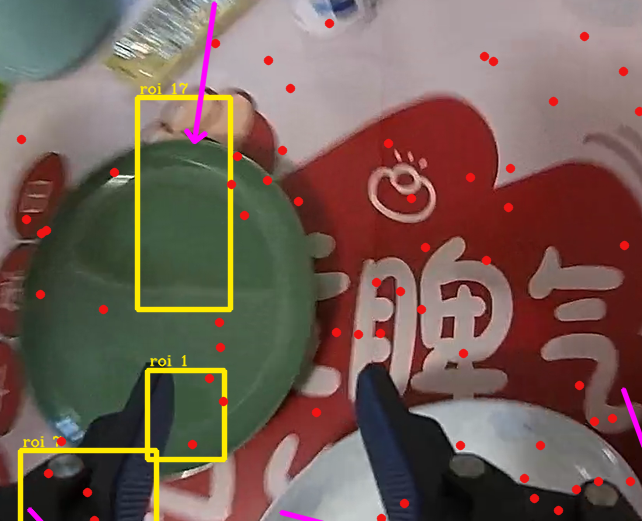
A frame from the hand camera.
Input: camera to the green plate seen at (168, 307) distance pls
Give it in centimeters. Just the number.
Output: 23.9
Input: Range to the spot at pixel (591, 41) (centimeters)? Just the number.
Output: 23.7
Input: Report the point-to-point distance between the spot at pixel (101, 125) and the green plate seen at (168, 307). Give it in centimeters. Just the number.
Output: 14.9
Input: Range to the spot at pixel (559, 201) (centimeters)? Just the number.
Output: 21.8
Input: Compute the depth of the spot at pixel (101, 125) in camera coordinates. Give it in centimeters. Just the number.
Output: 29.3
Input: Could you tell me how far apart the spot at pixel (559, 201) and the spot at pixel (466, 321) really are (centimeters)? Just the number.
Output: 7.8
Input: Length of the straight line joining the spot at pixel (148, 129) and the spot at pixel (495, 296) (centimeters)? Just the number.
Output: 22.7
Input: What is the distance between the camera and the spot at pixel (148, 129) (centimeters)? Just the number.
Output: 28.2
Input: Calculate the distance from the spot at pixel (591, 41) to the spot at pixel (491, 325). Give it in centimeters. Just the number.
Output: 18.9
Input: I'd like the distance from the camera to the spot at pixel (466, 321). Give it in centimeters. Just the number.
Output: 21.3
